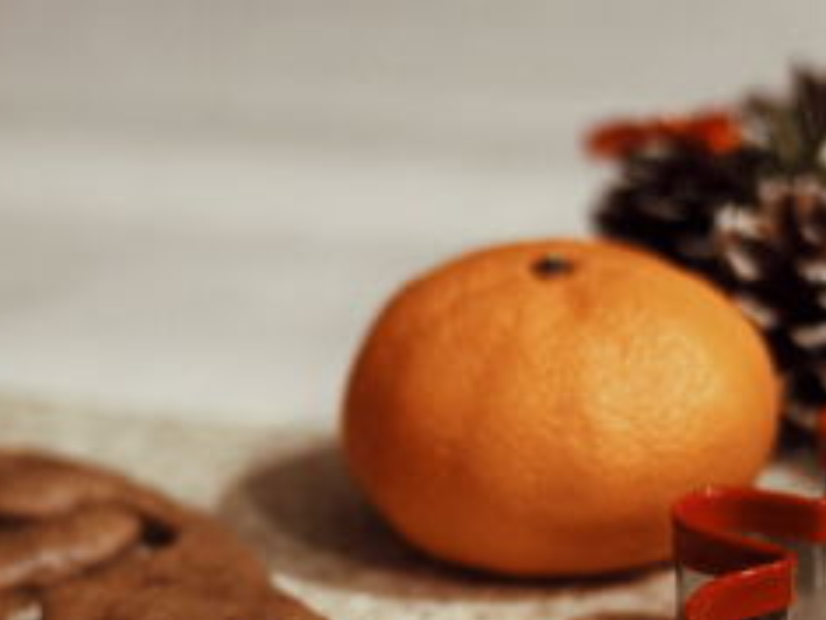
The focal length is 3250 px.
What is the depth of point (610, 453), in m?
0.523
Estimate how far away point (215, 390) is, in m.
0.657
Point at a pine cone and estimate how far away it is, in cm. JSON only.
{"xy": [820, 292], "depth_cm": 56.7}
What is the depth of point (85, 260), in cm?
73.7
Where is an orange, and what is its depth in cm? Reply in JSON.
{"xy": [554, 408], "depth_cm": 52.1}
